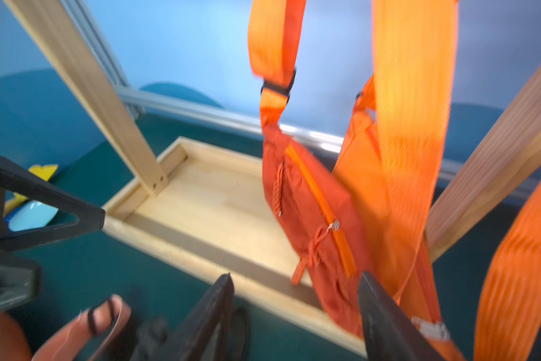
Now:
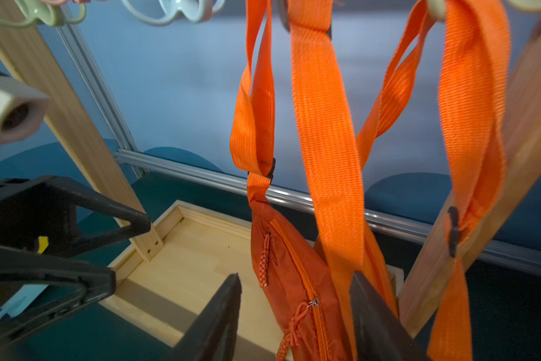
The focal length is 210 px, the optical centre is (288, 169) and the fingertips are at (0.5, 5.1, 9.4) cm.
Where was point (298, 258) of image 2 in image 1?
[315, 184]
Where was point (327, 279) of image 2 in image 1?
[348, 203]
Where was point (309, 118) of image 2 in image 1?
out of view
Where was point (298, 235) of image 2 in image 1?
[316, 161]
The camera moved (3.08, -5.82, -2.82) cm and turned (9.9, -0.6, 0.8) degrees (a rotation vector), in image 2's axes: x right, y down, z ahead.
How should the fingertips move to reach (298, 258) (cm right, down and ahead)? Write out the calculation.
In image 1: (315, 184)
Lens distortion: small, but non-square pixels can throw off triangulation
Depth ~ 33.8 cm
Right of the camera ~ 1.5 cm
Down from the camera ~ 13.3 cm
Offset = (right, down, depth) - fingertips = (1.5, 13.3, 33.8) - (0.5, 5.1, 9.4) = (1.0, 8.2, 24.4) cm
Between the fingers? no
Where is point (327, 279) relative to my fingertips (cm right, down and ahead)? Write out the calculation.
In image 1: (348, 203)
Lens distortion: small, but non-square pixels can throw off triangulation
Depth ~ 32.1 cm
Right of the camera ~ 5.9 cm
Down from the camera ~ 15.7 cm
Offset = (right, down, depth) - fingertips = (5.9, 15.7, 32.1) - (0.5, 5.1, 9.4) = (5.4, 10.6, 22.7) cm
Between the fingers? no
